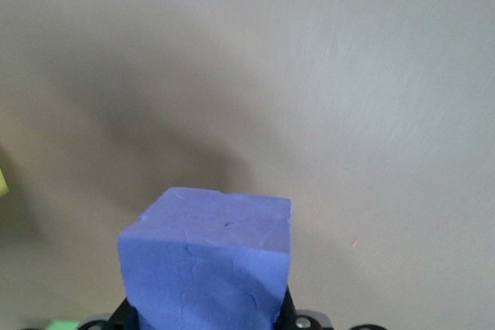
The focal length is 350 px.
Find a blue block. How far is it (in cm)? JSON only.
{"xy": [206, 255], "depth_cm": 11.8}
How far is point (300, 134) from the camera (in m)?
0.235
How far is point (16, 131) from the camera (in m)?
0.253
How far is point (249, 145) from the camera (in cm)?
24.0
